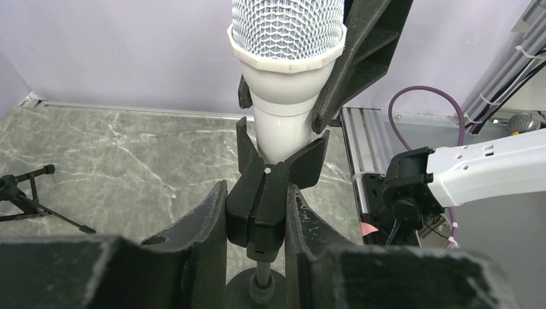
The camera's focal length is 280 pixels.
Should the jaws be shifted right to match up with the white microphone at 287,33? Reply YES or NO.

YES

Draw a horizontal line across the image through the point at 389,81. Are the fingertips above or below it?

Below.

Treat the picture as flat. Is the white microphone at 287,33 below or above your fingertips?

Above.

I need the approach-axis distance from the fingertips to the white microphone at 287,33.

Approximately 14mm.

